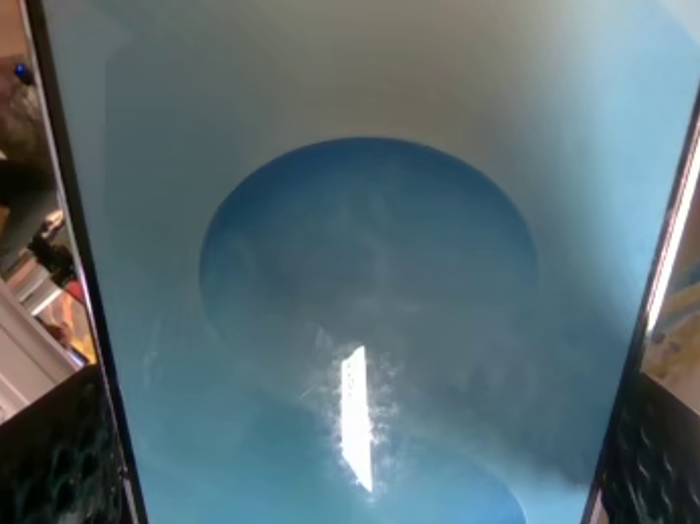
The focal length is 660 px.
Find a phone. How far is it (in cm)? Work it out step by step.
Location: (379, 65)
Opposite edges: (65, 199), (686, 199)
Span in pixels = 686 − 65 = 621 px
Real span ≈ 7.2 cm
Depth = focal length × real span / span in pixels = 660 × 7.2 / 621 = 7.7 cm
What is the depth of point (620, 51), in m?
0.069
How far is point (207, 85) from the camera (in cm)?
7.2
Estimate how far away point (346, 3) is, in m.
0.068
